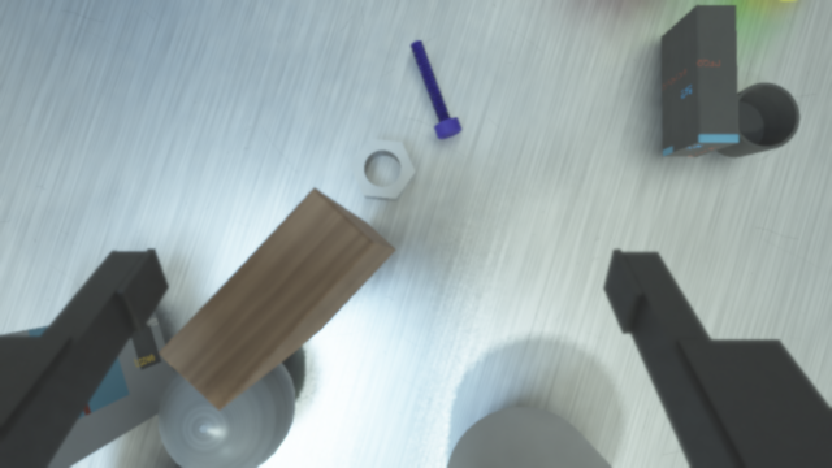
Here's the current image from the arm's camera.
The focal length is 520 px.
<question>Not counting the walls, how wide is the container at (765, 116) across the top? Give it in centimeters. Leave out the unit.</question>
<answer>3</answer>
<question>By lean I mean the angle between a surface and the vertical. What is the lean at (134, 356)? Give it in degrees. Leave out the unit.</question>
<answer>0</answer>
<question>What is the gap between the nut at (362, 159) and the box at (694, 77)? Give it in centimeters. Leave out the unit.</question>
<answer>15</answer>
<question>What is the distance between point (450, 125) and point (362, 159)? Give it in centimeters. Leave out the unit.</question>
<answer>5</answer>
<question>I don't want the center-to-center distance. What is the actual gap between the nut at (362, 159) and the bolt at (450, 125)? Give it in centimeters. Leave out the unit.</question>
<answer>2</answer>
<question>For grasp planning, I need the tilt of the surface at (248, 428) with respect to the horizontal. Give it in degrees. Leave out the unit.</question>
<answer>36</answer>
